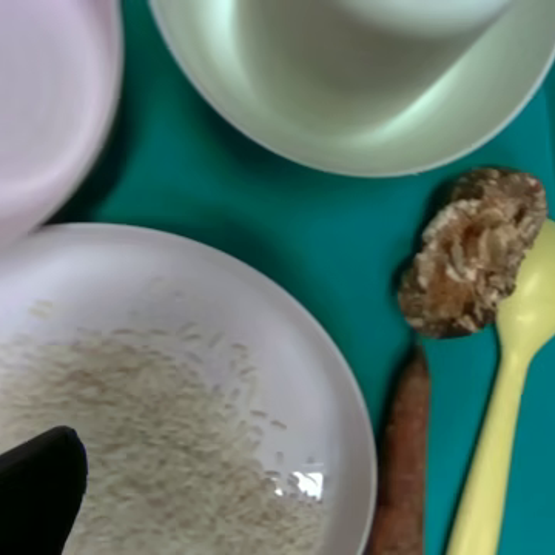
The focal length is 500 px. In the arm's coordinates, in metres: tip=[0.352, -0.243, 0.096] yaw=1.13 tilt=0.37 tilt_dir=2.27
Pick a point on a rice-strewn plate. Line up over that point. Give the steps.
Rice-strewn plate: at (110, 332)
Going straight down, the gripper lands at: (283, 344)
Gap right in the picture: about -0.061 m
Gap up in the picture: about 0.005 m
Picture right, in the arm's axes = (cos(yaw), sin(yaw)) = (cos(1.13), sin(1.13)) = (0.427, 0.904)
Picture up, in the arm's axes = (-sin(yaw), cos(yaw)) = (-0.904, 0.427)
Move = gap right * picture right + gap up * picture up = -0.061 * (0.427, 0.904) + 0.005 * (-0.904, 0.427) = (-0.031, -0.053) m
Goal = tip + move = (0.352, -0.243) + (-0.031, -0.053) = (0.321, -0.296) m
Distance to move = sqrt((-0.031)^2 + (-0.053)^2) = 0.061 m
Lined up before moving (within 0.02 m)? 0.061 >= 0.02, so no
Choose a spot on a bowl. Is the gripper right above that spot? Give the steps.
Bowl: at (312, 47)
Going straight down, the gripper lands at: (283, 344)
Gap right in the picture: about 0.002 m
Gap up in the picture: about 0.083 m
Picture right, in the arm's axes = (cos(yaw), sin(yaw)) = (cos(1.13), sin(1.13)) = (0.427, 0.904)
Picture up, in the arm's axes = (-sin(yaw), cos(yaw)) = (-0.904, 0.427)
Move = gap right * picture right + gap up * picture up = 0.002 * (0.427, 0.904) + 0.083 * (-0.904, 0.427) = (-0.074, 0.037) m
Goal = tip + move = (0.352, -0.243) + (-0.074, 0.037) = (0.278, -0.206) m
Distance to move = sqrt((-0.074)^2 + 0.037^2) = 0.083 m
Lined up (within 0.02 m)? 0.083 >= 0.02, so no
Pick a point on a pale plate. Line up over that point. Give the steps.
Pale plate: at (93, 276)
Going straight down, the gripper lands at: (283, 344)
Gap right in the picture: about -0.065 m
Gap up in the picture: about 0.025 m
Picture right, in the arm's axes = (cos(yaw), sin(yaw)) = (cos(1.13), sin(1.13)) = (0.427, 0.904)
Picture up, in the arm's axes = (-sin(yaw), cos(yaw)) = (-0.904, 0.427)
Move = gap right * picture right + gap up * picture up = -0.065 * (0.427, 0.904) + 0.025 * (-0.904, 0.427) = (-0.050, -0.048) m
Goal = tip + move = (0.352, -0.243) + (-0.050, -0.048) = (0.302, -0.291) m
Distance to move = sqrt((-0.050)^2 + (-0.048)^2) = 0.069 m
Lined up before moving (within 0.02 m)? 0.069 >= 0.02, so no
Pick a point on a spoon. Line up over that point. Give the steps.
Spoon: at (534, 310)
Going straight down, the gripper lands at: (283, 344)
Gap right in the picture: about 0.097 m
Gap up in the picture: about 0.010 m
Picture right, in the arm's axes = (cos(yaw), sin(yaw)) = (cos(1.13), sin(1.13)) = (0.427, 0.904)
Picture up, in the arm's axes = (-sin(yaw), cos(yaw)) = (-0.904, 0.427)
Move = gap right * picture right + gap up * picture up = 0.097 * (0.427, 0.904) + 0.010 * (-0.904, 0.427) = (0.032, 0.092) m
Goal = tip + move = (0.352, -0.243) + (0.032, 0.092) = (0.384, -0.151) m
Distance to move = sqrt(0.032^2 + 0.092^2) = 0.097 m
Lined up before moving (within 0.02 m)? 0.097 >= 0.02, so no
